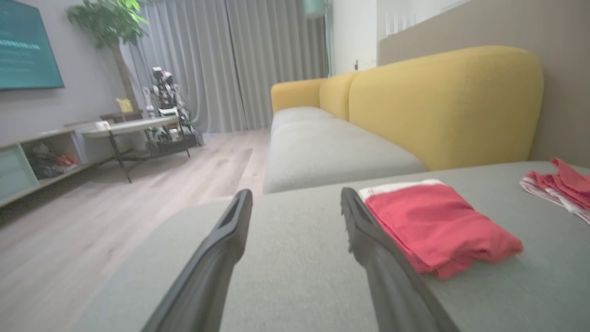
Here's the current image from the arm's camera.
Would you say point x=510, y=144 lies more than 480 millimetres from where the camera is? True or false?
true
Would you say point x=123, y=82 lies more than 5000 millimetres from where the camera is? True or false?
false
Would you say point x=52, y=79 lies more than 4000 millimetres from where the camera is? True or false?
false
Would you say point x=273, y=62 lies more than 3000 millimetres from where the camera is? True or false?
true
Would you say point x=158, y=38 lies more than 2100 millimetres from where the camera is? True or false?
true
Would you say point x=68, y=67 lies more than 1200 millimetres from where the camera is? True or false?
true
